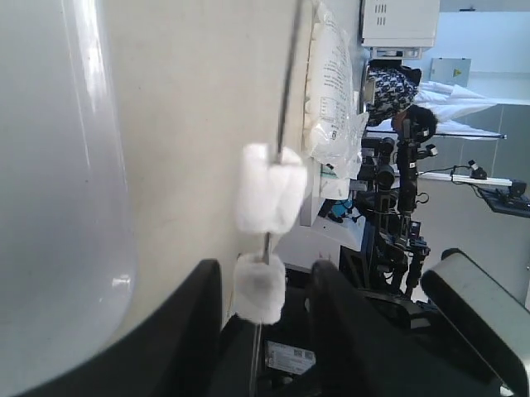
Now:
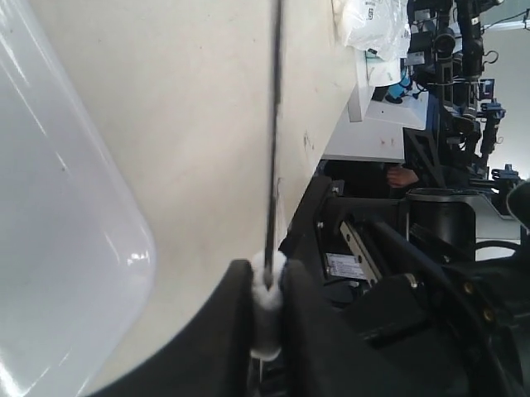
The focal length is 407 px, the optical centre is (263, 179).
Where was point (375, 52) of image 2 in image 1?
[332, 168]
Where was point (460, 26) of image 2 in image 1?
[398, 167]
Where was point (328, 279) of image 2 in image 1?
[264, 371]
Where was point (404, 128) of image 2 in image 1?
[342, 246]
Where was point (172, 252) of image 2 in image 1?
[143, 292]
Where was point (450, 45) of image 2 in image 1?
[390, 181]
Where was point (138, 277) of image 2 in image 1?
[115, 303]
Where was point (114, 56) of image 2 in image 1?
[146, 105]
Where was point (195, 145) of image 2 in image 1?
[183, 198]
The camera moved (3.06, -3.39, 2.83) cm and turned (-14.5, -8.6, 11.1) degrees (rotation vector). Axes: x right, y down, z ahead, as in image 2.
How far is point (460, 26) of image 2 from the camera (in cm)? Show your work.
In image 1: (398, 167)
Lens distortion: small
Corrected for the turn = (398, 167) rotated by (14.5, 8.6, -11.1) degrees = (463, 21)
Parallax in y = 21 - 26 = -5 px, too small to triangulate
Depth by eye ≈ 124.6 cm
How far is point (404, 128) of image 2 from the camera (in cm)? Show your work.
In image 1: (342, 246)
Lens distortion: small
Corrected for the turn = (342, 246) rotated by (14.5, 8.6, -11.1) degrees = (409, 120)
Parallax in y = 120 - 128 = -8 px, too small to triangulate
Depth by eye ≈ 156.7 cm
